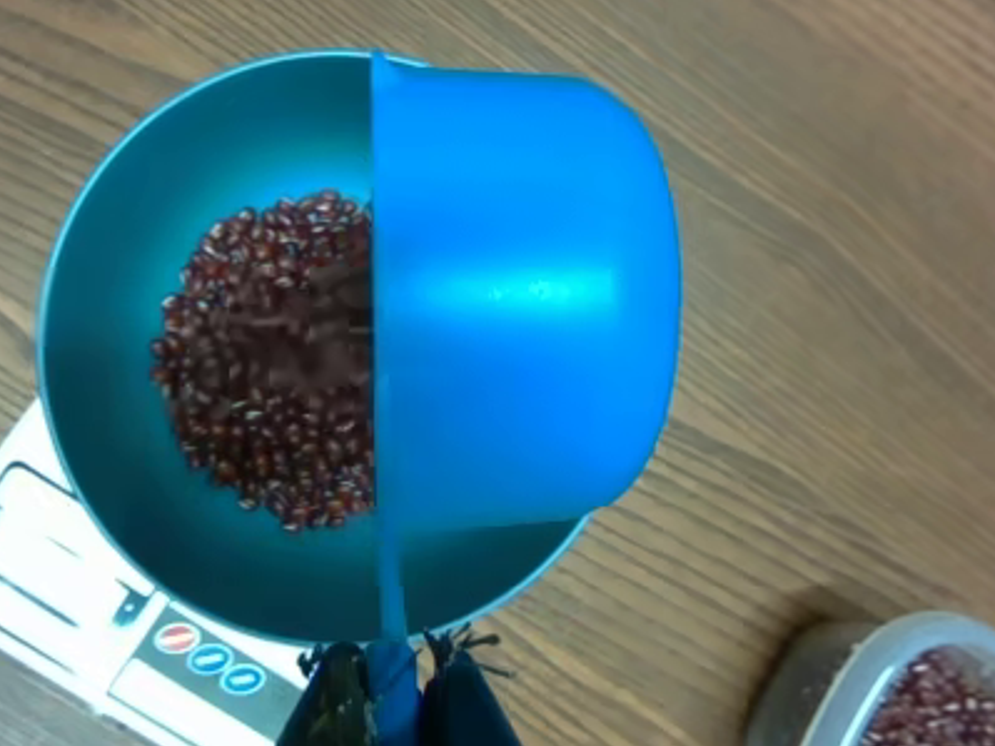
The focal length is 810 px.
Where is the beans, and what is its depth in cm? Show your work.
Position in the image: (265, 375)
Edges: (259, 211), (263, 510)
Span in the image = √((263 − 259)² + (510 − 211)²) = 299 px
Real span ≈ 10.3 cm
Depth = focal length × real span / span in the image = 810 × 10.3 / 299 = 27.9 cm
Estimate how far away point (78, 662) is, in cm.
29.2
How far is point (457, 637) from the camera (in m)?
0.329
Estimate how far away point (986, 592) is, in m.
0.378
